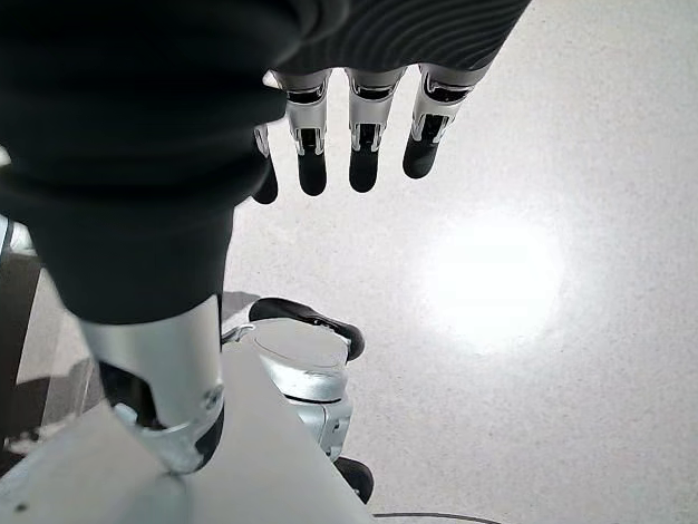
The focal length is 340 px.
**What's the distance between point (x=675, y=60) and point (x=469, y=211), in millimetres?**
459

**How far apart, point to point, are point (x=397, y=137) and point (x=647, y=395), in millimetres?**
589

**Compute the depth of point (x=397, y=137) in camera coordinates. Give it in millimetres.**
621

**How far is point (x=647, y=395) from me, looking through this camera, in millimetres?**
546

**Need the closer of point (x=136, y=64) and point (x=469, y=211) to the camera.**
point (x=136, y=64)

